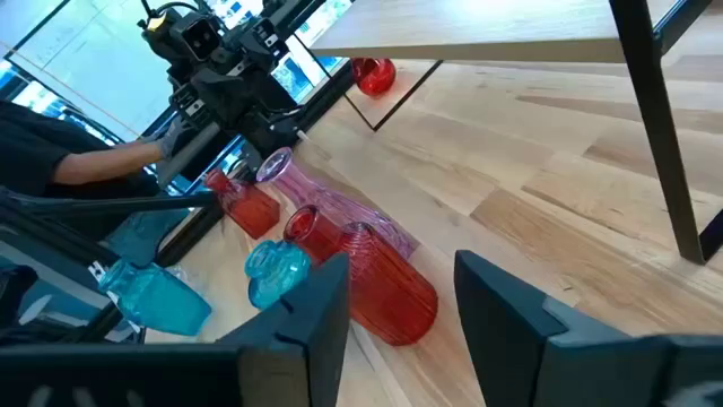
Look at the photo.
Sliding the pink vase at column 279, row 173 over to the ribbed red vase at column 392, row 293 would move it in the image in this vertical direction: down.
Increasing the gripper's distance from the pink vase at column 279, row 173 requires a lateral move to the right.
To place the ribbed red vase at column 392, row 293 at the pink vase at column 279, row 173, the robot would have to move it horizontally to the left in the image.
